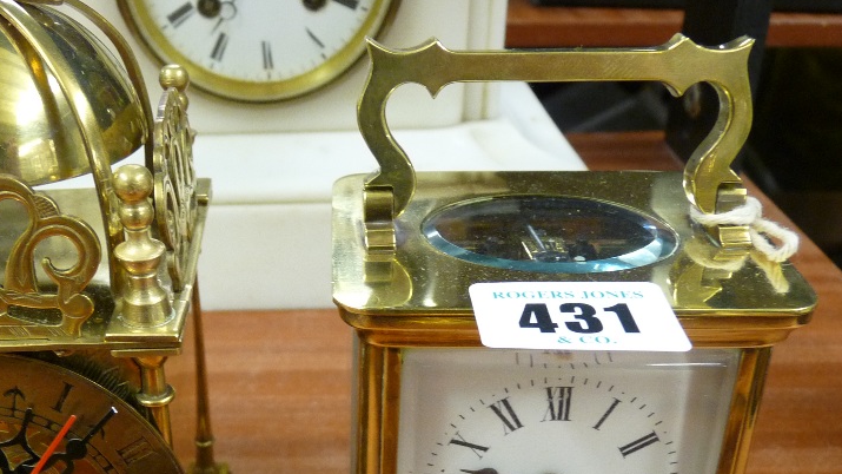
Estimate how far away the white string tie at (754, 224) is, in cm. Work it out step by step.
Edges: (691, 203), (792, 255)
Real size ~ 2.3 cm
Apparent size = sqrt((792 - 691)**2 + (255 - 203)**2) = 114 px
Focal length ~ 1070 px
Depth = focal length * real size / apparent size = 1070 * 2.3 / 114 = 21.6 cm
